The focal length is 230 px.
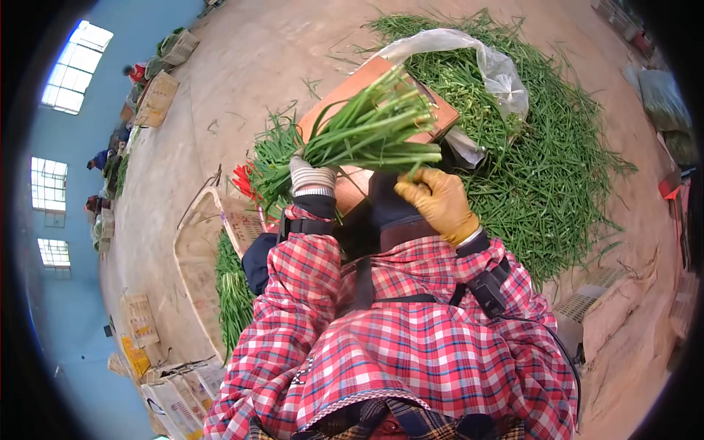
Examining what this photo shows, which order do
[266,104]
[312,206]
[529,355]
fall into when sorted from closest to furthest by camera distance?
[529,355], [312,206], [266,104]

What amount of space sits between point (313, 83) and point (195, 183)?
0.968 meters

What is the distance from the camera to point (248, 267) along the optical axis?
51.2 centimetres

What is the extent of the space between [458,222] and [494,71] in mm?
671

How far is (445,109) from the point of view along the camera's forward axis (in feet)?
1.764

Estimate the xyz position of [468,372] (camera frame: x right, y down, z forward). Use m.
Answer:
(0.096, 0.137, 0.154)

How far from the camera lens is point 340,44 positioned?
3.150 feet

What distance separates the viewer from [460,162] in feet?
2.327

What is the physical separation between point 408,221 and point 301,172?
0.788ft

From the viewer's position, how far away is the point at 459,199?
0.292m

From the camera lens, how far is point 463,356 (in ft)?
0.563

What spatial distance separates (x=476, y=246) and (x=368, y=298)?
18.2cm

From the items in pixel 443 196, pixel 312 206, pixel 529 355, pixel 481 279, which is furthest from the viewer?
pixel 312 206

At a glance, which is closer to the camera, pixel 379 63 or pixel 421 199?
pixel 421 199

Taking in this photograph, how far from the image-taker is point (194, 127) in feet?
3.829

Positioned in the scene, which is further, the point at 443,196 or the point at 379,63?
the point at 379,63

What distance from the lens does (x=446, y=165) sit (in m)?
0.733

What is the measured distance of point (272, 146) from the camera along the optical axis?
0.646 m

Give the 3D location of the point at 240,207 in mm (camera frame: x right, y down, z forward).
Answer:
(-481, -57, 795)

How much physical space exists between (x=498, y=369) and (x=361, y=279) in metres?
0.266

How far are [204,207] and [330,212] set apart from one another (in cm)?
69.4

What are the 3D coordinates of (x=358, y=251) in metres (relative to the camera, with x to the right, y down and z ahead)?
(-0.015, 0.111, 0.845)
